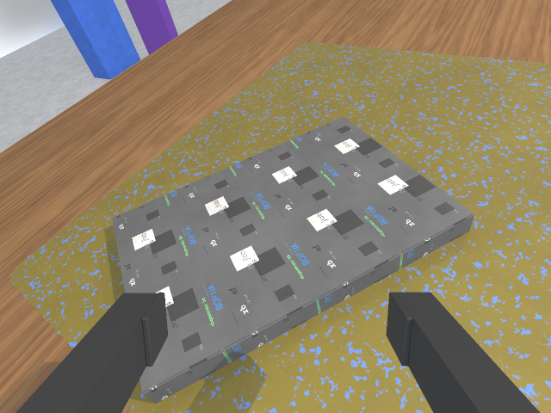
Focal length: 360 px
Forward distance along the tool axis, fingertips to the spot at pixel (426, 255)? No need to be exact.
114 mm
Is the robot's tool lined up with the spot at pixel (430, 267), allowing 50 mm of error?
no
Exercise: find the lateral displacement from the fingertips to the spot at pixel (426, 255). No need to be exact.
right 104 mm
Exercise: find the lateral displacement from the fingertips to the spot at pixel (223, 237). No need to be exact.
left 40 mm
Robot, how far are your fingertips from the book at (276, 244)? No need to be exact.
125 mm
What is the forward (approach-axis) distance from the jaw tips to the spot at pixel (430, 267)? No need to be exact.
106 mm
